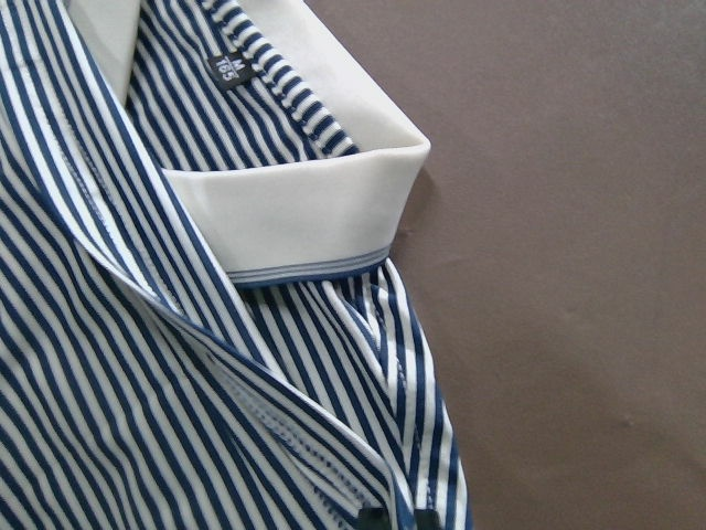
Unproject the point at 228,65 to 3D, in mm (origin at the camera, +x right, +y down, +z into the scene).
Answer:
(-47, -74, 190)

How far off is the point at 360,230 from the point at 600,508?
11.2 centimetres

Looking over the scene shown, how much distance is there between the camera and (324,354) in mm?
170

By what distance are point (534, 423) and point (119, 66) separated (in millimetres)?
201

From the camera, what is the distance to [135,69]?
0.204 meters

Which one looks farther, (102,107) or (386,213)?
(102,107)

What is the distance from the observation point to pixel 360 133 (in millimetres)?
175

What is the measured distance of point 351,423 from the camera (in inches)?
6.44

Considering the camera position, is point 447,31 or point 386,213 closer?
point 386,213

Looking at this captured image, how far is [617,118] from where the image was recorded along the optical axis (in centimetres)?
17.3

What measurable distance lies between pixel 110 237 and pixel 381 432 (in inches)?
4.53

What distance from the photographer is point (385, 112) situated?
0.175 m

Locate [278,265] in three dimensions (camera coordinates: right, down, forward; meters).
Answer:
(-0.026, 0.001, 0.173)

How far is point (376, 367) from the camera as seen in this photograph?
0.161 m

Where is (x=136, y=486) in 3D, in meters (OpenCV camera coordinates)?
(-0.073, 0.075, 0.171)

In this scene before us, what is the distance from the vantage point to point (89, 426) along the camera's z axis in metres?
0.177

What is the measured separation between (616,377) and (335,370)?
0.289 feet

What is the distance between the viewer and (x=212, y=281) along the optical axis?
0.172 meters

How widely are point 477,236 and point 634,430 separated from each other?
77mm

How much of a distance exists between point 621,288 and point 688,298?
0.020 meters
